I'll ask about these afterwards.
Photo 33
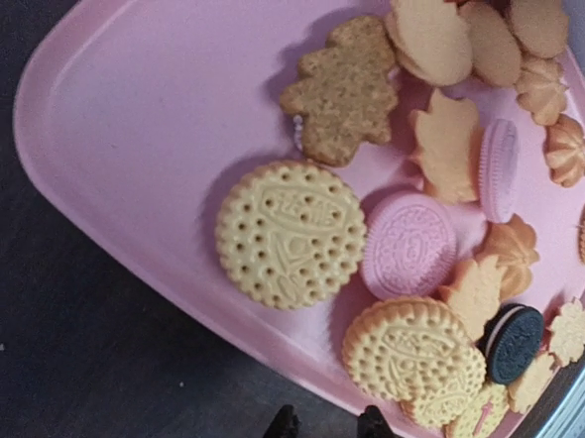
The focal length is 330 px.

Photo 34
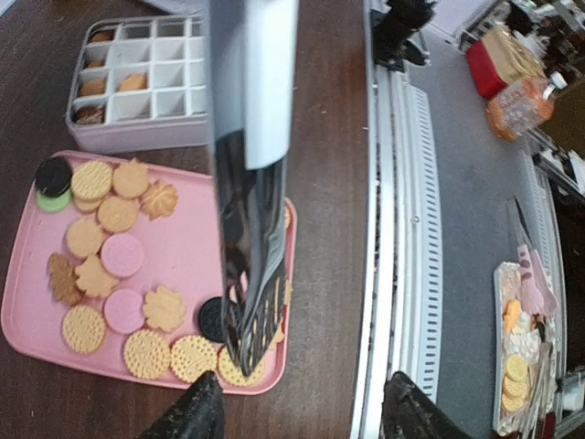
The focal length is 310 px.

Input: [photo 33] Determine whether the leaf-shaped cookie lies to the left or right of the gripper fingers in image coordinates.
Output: Right.
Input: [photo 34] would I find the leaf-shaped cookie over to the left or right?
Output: Left.
